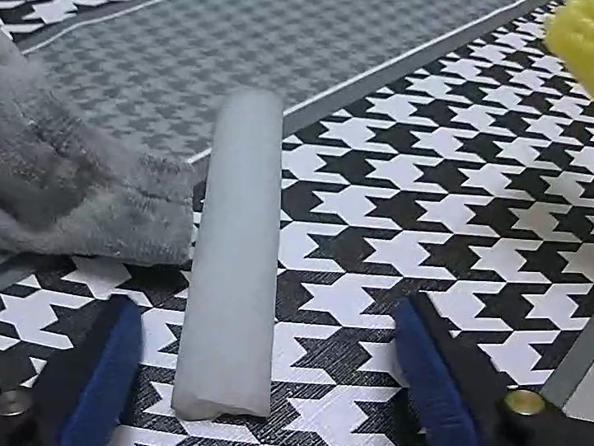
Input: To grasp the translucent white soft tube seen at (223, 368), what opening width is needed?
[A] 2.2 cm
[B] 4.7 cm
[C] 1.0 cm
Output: [A]
